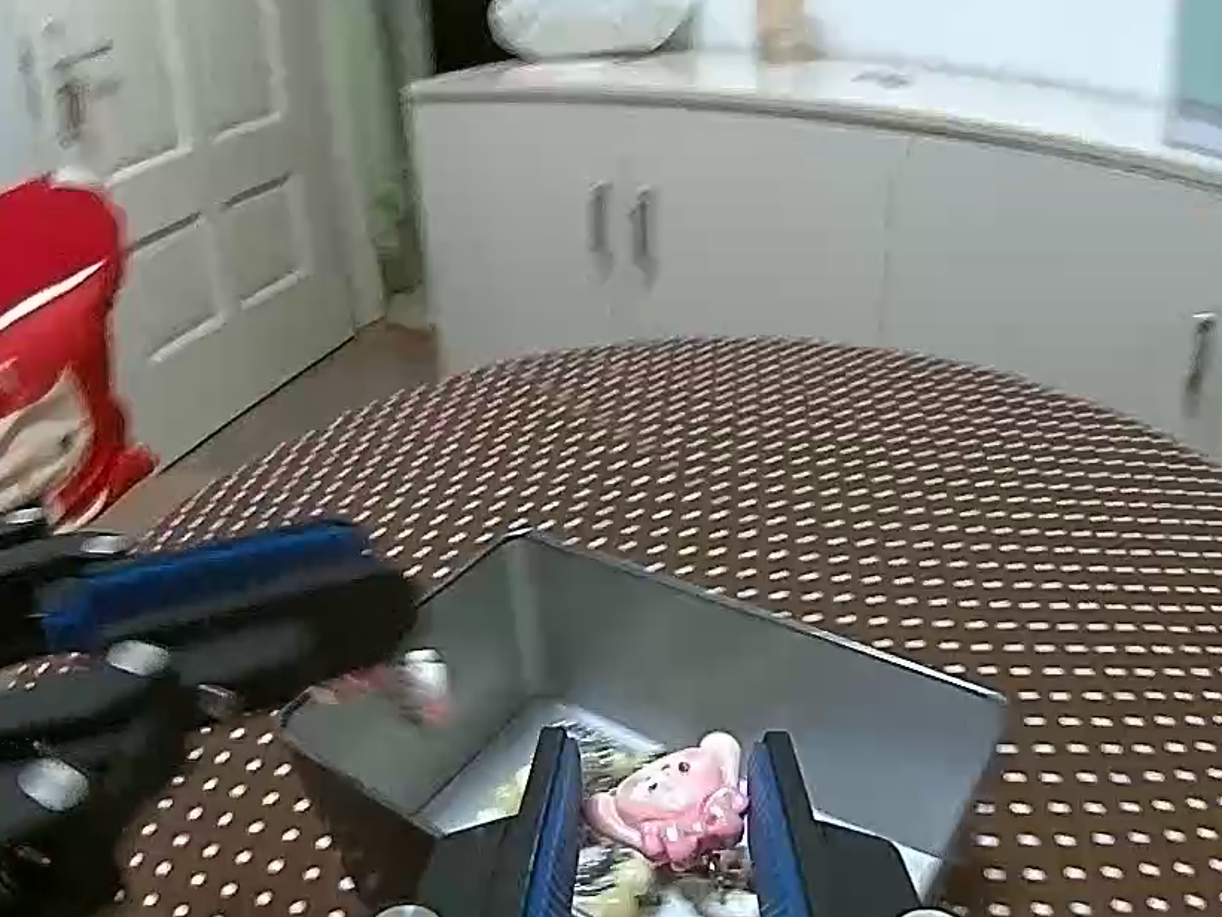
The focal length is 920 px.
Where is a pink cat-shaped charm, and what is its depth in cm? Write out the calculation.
Position in the image: (680, 807)
Endpoints: (653, 762), (698, 858)
Apparent size = sqrt((698 - 653)^2 + (858 - 762)^2) = 106 px
Actual size ≈ 1.5 cm
Distance from the camera = focal length * actual size / apparent size = 920 * 1.5 / 106 = 13.0 cm
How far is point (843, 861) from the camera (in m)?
0.09
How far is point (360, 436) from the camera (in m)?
0.44
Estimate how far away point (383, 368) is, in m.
2.22
